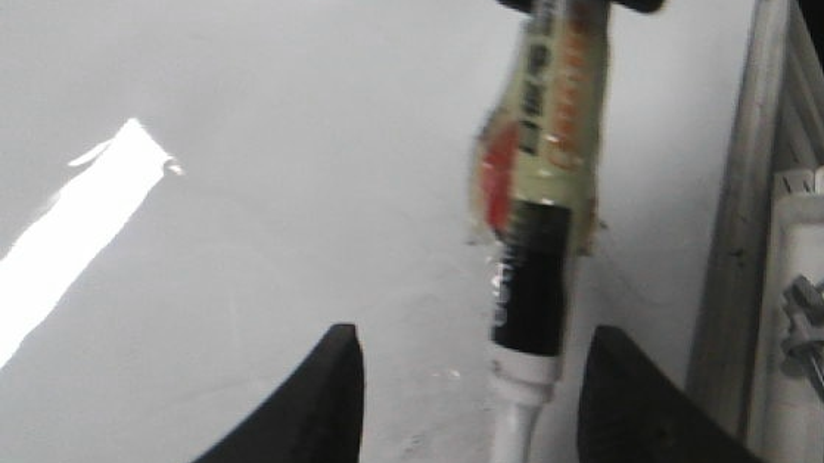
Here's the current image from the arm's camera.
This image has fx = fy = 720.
If this photo were placed immediately to the right of another photo, would the white tray seen at <796, 332> be closer to the join than to this photo's outer edge?
no
Which side edge of the image, left or right, would the white tray seen at <796, 332> reach if pushed sideways along the longest route out?
left
